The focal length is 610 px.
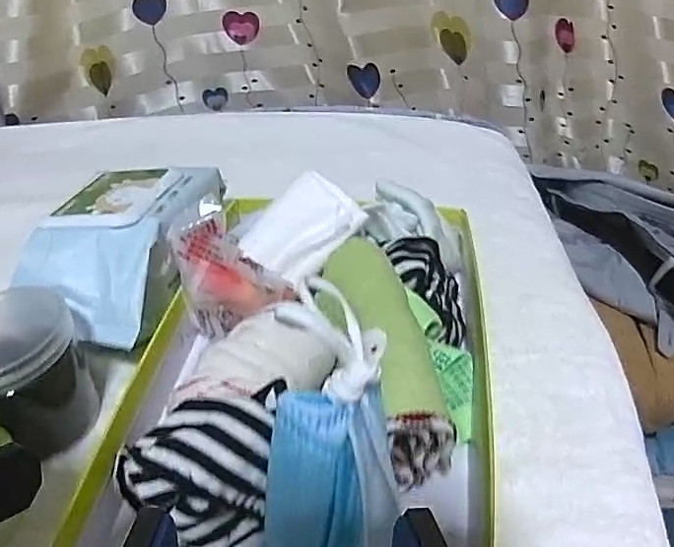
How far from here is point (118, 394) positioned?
0.960ft

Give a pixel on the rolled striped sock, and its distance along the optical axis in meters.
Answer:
(200,465), 0.196 meters

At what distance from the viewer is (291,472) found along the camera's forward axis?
171 millimetres

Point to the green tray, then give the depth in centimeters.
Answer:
(483, 342), 27.0 centimeters

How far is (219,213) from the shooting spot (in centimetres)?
29.0

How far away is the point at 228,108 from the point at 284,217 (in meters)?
0.563

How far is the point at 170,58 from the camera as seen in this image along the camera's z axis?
0.763 m

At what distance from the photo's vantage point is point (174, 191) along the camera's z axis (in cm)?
35.1

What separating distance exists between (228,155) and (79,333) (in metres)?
0.291

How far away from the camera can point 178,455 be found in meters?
0.199

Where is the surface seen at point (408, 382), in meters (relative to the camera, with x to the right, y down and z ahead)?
(0.026, 0.039, 0.219)

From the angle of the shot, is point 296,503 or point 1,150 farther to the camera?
point 1,150

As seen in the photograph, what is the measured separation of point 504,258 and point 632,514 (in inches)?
8.02

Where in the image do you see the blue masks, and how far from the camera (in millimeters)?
(322, 489), 166 millimeters

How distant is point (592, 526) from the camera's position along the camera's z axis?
8.78 inches

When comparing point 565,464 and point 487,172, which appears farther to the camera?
point 487,172

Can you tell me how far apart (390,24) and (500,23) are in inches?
5.57

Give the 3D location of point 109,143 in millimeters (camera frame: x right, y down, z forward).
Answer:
(-231, -142, 592)

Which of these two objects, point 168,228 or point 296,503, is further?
point 168,228

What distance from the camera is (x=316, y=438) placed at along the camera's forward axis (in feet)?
0.535
